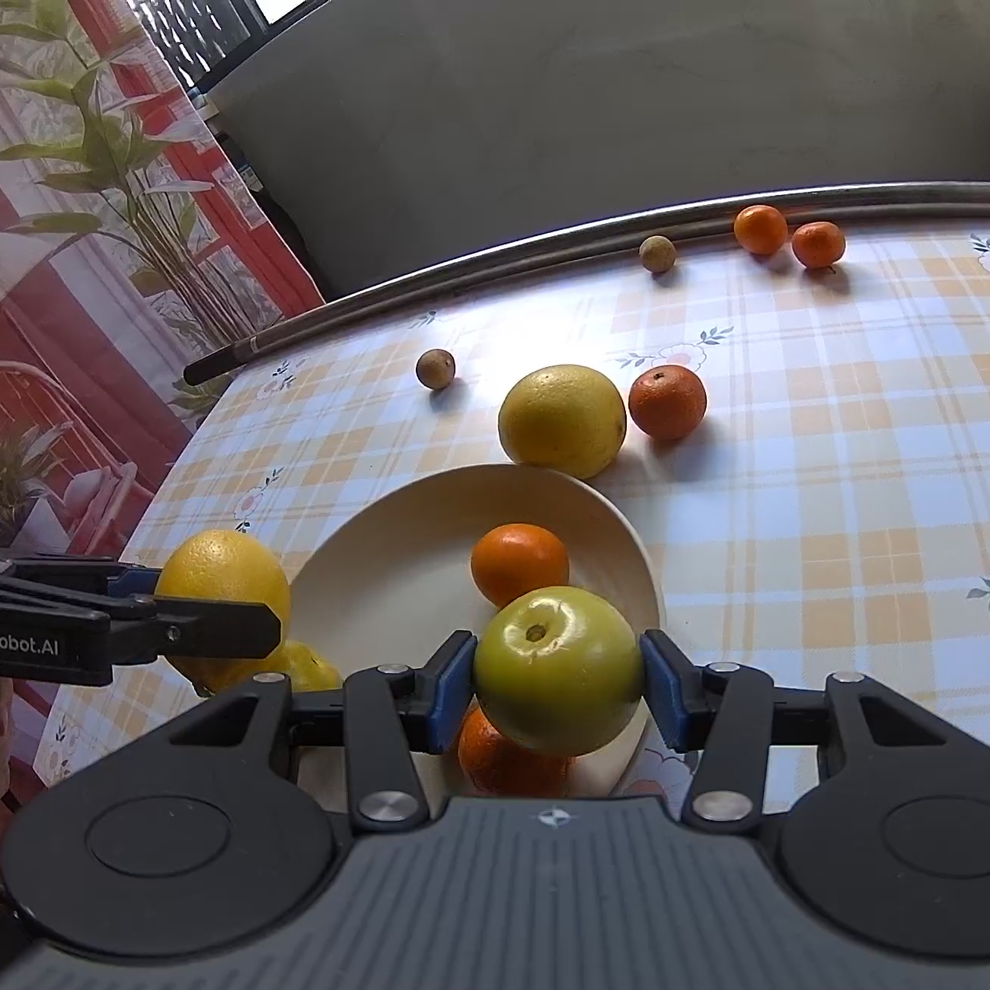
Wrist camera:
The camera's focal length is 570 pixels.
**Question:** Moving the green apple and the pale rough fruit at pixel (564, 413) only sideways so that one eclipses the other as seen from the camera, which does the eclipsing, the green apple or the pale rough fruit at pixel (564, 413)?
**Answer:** the green apple

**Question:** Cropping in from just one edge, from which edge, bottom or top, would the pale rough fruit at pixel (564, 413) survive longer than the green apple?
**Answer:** bottom

